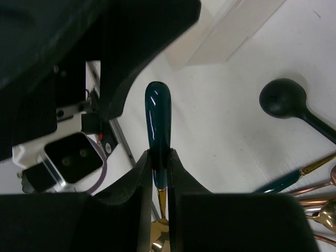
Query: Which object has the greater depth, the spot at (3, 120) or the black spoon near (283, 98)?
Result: The black spoon near (283, 98).
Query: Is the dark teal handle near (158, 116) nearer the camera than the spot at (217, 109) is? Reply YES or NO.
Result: YES.
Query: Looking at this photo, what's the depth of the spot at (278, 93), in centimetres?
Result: 23.0 cm.
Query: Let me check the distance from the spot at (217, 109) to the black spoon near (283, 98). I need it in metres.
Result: 0.103 m.
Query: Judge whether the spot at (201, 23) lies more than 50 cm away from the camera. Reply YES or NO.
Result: NO.
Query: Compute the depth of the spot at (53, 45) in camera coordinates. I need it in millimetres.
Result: 75 mm.
